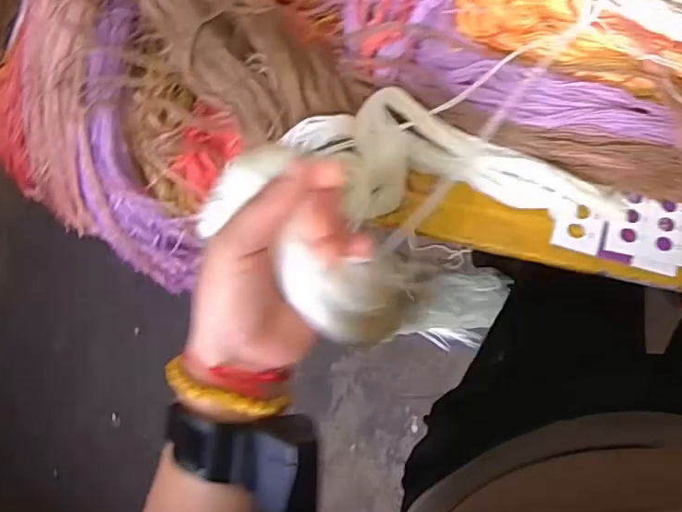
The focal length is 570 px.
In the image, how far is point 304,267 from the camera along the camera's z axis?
0.923 ft

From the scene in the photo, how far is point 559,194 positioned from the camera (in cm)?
34.5

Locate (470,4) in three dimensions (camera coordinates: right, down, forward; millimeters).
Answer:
(82, -174, 360)

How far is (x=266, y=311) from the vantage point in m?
0.286

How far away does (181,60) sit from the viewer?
14.95 inches

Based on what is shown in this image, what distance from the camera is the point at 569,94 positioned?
1.128 feet

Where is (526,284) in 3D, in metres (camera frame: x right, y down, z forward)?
(0.190, 0.030, 0.563)

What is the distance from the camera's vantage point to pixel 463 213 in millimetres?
373

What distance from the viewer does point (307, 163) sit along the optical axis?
269 mm

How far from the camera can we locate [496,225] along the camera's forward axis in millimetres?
363

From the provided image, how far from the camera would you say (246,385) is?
287 millimetres

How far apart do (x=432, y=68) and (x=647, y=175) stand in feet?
0.551

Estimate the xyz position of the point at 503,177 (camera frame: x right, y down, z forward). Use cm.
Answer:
(10.7, -5.2, 35.9)
